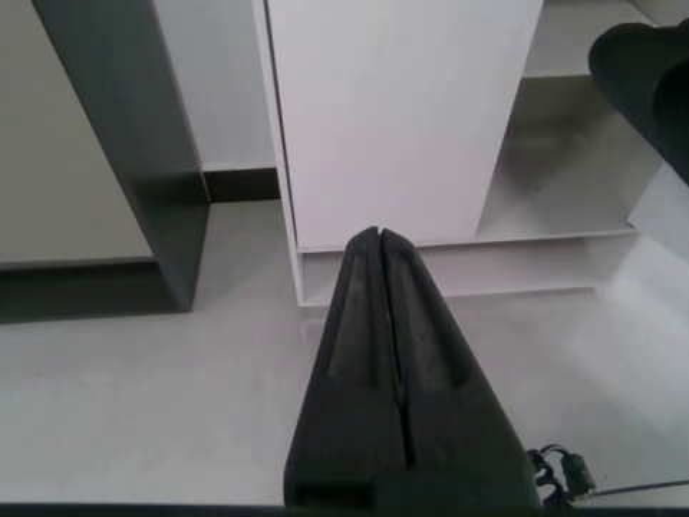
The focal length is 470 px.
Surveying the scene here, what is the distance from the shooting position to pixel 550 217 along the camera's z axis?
1.970 ft

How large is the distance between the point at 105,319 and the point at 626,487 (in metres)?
0.688

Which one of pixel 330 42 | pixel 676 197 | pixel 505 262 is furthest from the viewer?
pixel 505 262

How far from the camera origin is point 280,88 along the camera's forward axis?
0.413 meters

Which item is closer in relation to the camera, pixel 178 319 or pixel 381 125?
pixel 381 125

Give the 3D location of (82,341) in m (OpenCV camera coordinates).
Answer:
(-0.358, 0.113, 0.635)

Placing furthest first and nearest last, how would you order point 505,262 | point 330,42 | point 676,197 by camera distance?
point 505,262 > point 676,197 > point 330,42

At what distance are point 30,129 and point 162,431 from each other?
1.172ft

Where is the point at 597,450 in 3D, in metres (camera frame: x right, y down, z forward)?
(0.296, 0.224, 0.542)

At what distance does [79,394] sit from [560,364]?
2.032ft

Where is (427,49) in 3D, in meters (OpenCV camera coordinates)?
(0.069, -0.175, 0.395)

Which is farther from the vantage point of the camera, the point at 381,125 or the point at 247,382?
the point at 247,382

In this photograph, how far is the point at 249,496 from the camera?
514mm

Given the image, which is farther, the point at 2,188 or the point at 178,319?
the point at 178,319

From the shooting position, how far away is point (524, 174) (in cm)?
65.2

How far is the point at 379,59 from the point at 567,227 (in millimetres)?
341

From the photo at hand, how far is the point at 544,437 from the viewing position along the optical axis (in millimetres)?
551

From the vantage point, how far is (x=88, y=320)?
2.148ft

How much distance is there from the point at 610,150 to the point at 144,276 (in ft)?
2.184

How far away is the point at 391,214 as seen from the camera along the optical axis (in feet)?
1.765

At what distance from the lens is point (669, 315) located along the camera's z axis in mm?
655

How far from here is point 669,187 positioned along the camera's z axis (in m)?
0.523

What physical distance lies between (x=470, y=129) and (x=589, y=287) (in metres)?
0.370
